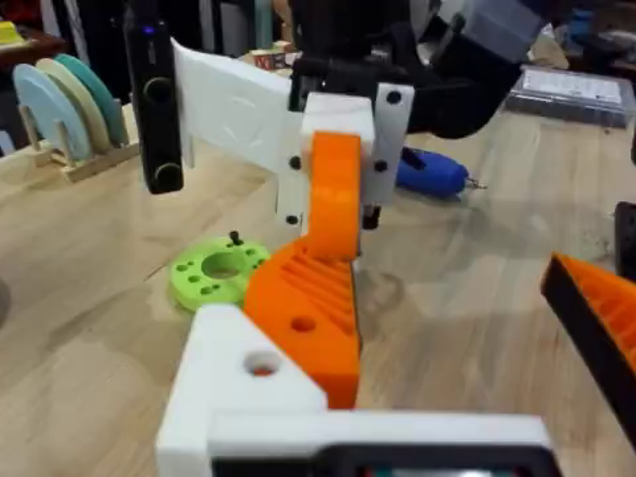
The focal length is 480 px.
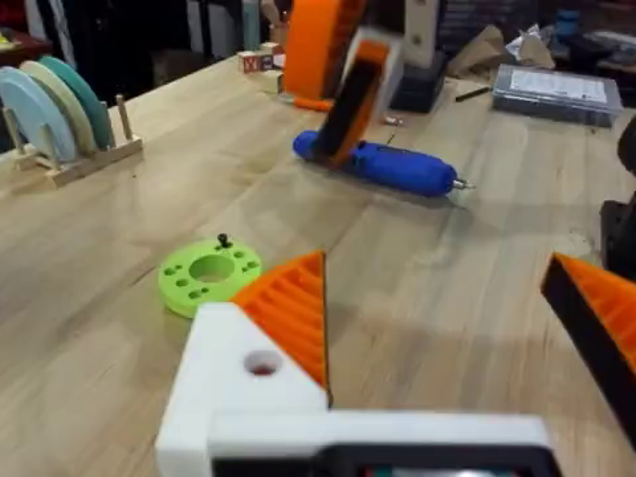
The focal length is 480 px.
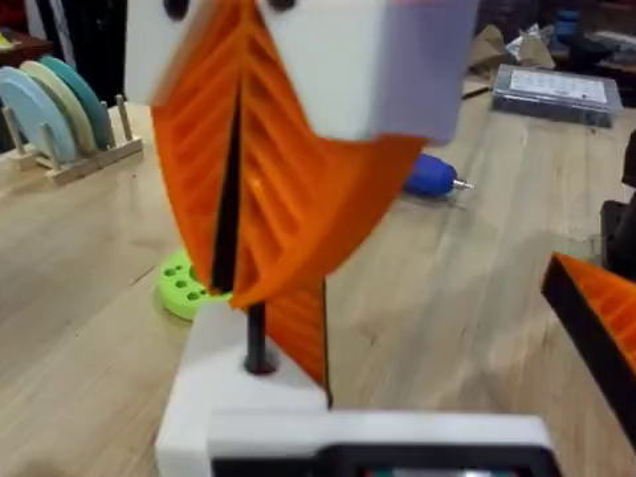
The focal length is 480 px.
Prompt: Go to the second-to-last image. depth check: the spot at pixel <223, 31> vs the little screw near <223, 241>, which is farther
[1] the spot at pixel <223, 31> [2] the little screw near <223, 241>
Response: 1

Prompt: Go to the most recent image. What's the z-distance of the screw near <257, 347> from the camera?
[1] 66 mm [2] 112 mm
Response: 2

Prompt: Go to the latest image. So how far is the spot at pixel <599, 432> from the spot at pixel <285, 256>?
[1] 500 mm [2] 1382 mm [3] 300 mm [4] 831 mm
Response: 3

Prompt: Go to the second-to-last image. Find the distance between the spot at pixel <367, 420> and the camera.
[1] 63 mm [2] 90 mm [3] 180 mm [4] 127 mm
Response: 4

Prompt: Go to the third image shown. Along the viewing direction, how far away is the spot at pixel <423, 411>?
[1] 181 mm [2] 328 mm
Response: 2

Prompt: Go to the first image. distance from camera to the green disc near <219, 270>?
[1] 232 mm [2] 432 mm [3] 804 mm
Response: 2

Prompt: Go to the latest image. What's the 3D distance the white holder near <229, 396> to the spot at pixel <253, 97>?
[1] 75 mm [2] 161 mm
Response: 1

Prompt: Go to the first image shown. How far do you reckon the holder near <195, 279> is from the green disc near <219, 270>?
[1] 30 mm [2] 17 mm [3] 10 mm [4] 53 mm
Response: 1

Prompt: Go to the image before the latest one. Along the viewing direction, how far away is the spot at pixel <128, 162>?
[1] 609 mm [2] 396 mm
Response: 1

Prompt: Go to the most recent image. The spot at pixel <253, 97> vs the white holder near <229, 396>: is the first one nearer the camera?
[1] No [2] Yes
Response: 1

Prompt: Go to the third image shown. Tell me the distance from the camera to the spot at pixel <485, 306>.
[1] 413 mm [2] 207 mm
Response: 1

